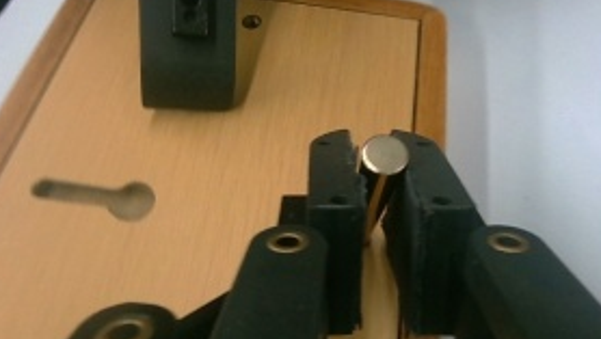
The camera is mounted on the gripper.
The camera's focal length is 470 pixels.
Between the point at (33, 22) and the brass pin at (383, 154), the one lying at greater depth is the point at (33, 22).
The point at (83, 312) appears at a camera distance of 10.7 cm.
The distance of the board at (145, 143) from the brass pin at (383, 154) is about 7.0 cm.
